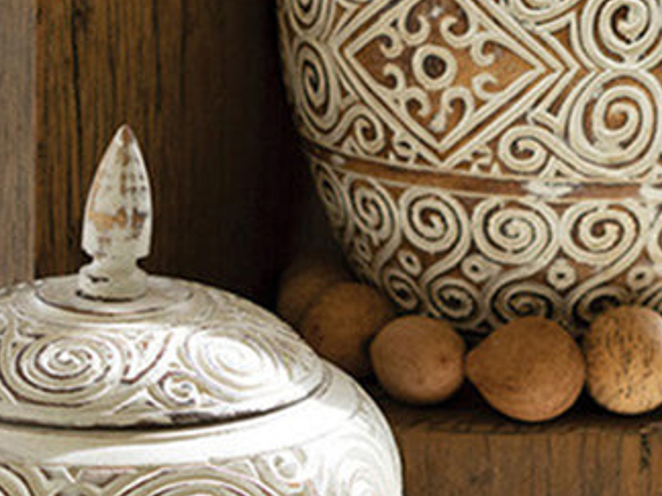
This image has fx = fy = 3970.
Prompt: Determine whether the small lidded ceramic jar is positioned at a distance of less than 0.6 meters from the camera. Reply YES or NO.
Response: NO

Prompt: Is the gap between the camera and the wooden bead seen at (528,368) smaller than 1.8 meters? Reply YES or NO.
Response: YES

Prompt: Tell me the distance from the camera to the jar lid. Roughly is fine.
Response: about 1.3 meters

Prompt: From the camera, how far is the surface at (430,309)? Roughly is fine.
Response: about 1.5 meters

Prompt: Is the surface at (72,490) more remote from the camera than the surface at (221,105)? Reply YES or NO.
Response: NO

